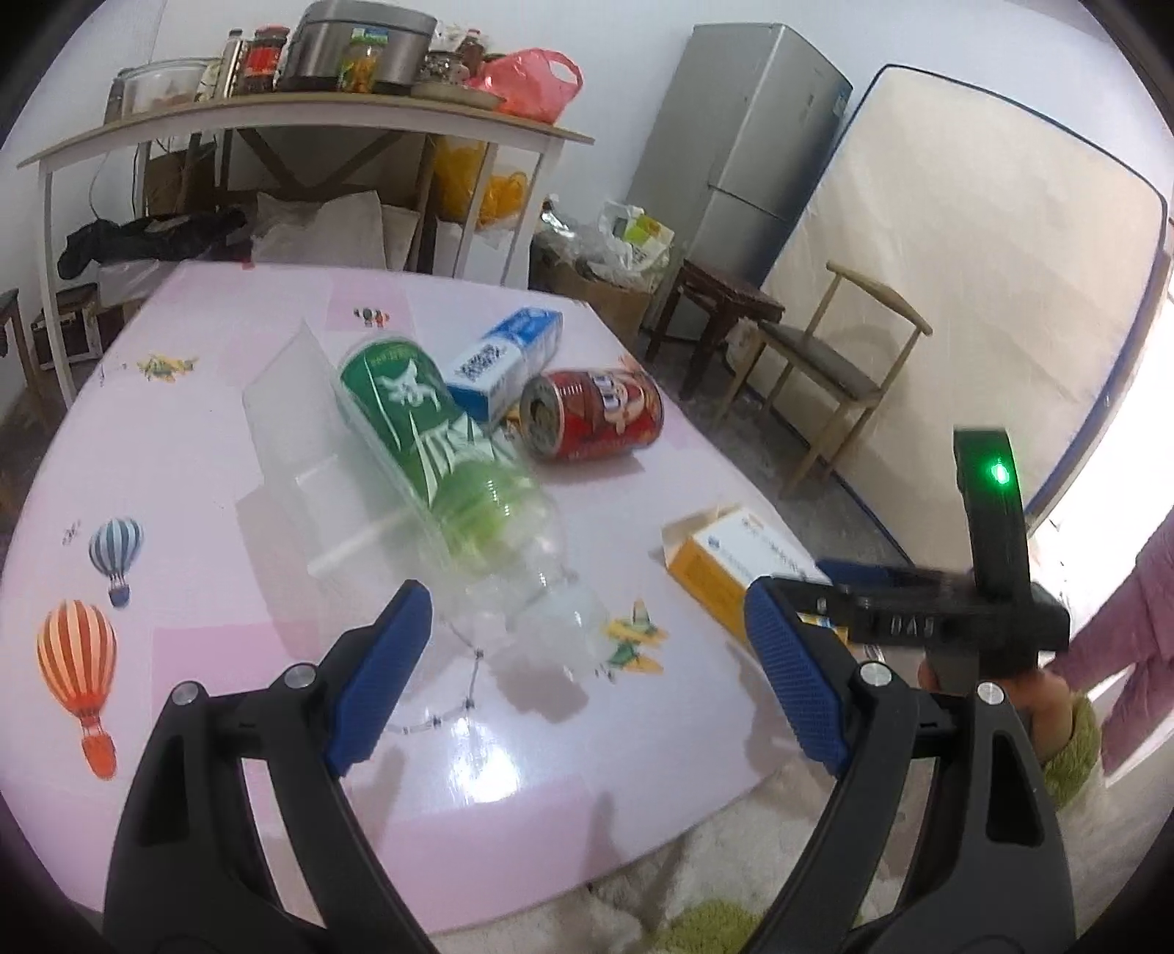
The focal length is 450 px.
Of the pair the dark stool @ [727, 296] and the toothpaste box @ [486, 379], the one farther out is the dark stool.
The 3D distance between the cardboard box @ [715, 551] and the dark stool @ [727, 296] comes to 1341 millimeters.
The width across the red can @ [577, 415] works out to 61 millimeters.
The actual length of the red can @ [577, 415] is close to 105 millimeters.
